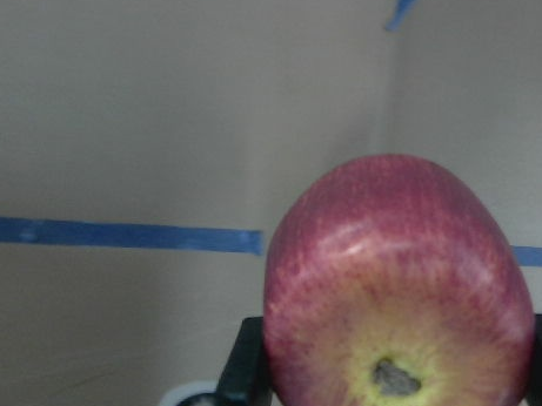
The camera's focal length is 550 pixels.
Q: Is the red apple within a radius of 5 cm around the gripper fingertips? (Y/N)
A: Y
